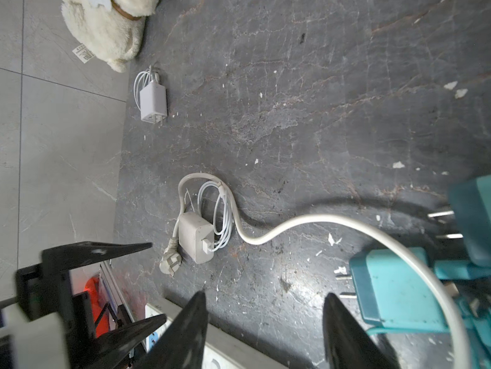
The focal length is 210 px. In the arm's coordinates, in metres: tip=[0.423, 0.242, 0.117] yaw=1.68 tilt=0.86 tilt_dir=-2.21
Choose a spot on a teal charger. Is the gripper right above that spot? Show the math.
Teal charger: at (396, 292)
Going straight down, the gripper lands at: (344, 252)
Offset right in the image ≈ 0.040 m
Offset up in the image ≈ -0.011 m
Image right, in the arm's axes = (cos(yaw), sin(yaw)) = (cos(1.68), sin(1.68)) = (-0.109, 0.994)
Image up, in the arm's axes = (-sin(yaw), cos(yaw)) = (-0.994, -0.109)
Move = offset right × image right + offset up × image up = 0.040 × (-0.109, 0.994) + (-0.011) × (-0.994, -0.109) = (0.007, 0.041) m
New position = tip + move = (0.423, 0.242) + (0.007, 0.041) = (0.430, 0.283) m
Distance to move = √(0.007² + 0.041²) = 0.042 m
Lined up (within 0.02 m)? 0.042 ≥ 0.02, so no
